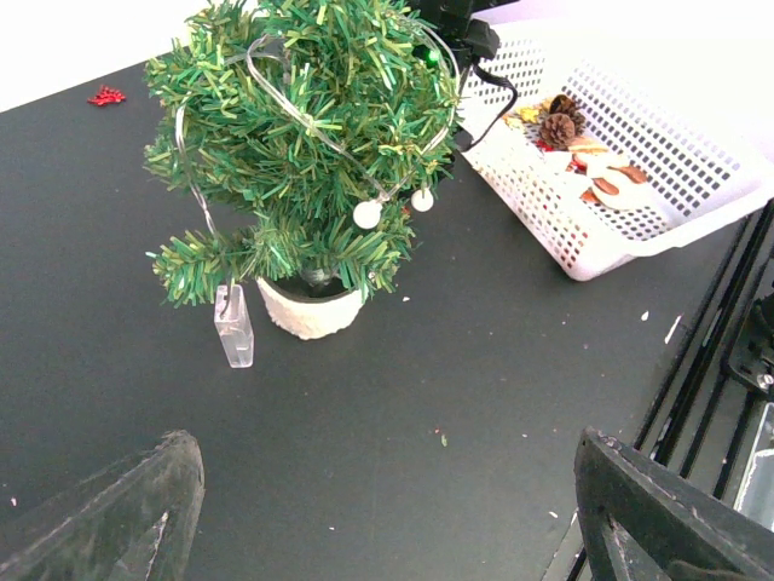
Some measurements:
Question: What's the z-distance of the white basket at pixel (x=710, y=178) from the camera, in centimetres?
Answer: 54.1 centimetres

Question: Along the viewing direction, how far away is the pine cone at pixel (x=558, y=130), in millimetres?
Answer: 609 millimetres

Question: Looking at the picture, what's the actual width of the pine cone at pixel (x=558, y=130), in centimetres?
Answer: 4.1 centimetres

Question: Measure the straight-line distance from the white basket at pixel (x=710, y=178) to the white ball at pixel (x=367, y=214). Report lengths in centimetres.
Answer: 47.7 centimetres

